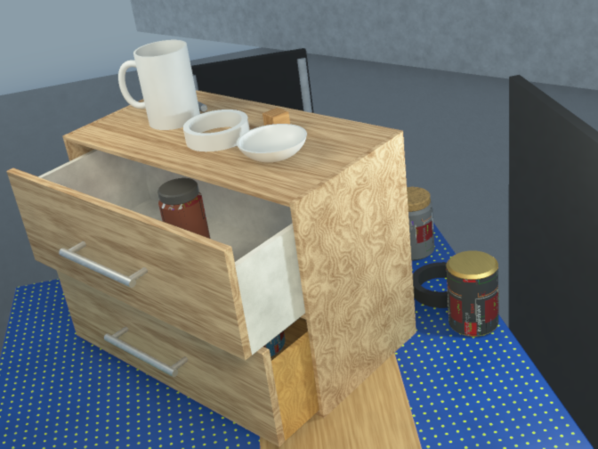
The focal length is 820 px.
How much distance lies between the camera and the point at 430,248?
1.44 metres

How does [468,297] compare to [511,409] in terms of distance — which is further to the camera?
[468,297]

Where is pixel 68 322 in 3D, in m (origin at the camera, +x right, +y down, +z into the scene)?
(-0.397, 0.169, 1.400)

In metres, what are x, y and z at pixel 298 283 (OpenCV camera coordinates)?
(-0.001, 0.074, 1.024)

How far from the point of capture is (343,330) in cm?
110.9

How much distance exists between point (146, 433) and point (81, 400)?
140mm

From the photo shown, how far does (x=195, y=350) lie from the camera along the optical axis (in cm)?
110.6

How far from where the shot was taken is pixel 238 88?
9.309 ft

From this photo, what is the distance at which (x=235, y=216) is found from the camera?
4.112 feet

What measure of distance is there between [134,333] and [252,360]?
0.26 m

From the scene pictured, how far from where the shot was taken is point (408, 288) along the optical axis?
3.978 feet

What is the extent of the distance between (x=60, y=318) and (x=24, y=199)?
308 millimetres

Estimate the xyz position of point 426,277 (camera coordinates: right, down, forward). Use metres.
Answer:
(0.212, 0.088, 1.377)

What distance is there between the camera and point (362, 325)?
1.14 m

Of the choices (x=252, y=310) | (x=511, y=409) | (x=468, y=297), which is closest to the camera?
(x=252, y=310)

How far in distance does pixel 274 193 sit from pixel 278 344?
1.069 feet

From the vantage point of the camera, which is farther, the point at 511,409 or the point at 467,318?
the point at 467,318

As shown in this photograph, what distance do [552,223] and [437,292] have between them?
0.971 feet

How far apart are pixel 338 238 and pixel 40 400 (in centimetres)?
53.6

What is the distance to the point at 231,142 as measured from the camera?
3.693 ft

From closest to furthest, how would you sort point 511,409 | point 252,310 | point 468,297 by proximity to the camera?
point 252,310 → point 511,409 → point 468,297

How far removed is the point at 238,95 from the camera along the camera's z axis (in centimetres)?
285.0
